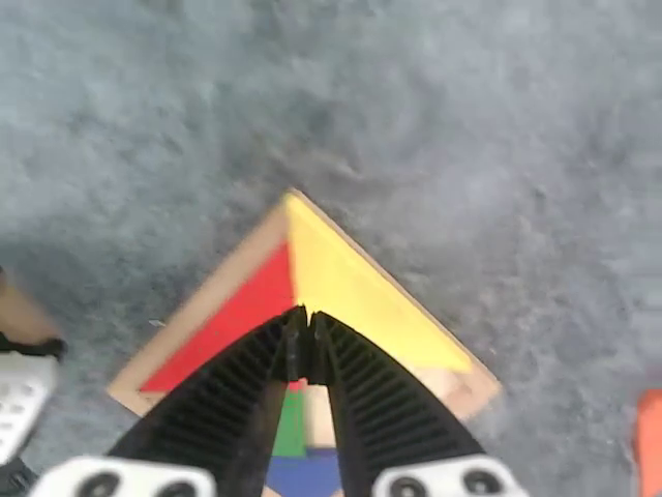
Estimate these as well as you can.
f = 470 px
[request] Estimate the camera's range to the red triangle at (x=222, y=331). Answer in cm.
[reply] 19.8 cm
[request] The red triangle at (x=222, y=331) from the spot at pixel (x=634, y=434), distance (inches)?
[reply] 7.9 in
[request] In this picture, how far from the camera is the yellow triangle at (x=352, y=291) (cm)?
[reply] 19.4 cm
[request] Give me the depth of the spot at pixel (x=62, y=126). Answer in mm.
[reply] 174 mm
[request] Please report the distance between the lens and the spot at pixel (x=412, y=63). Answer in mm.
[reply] 168 mm
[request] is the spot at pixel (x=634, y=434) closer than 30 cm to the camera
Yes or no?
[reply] yes
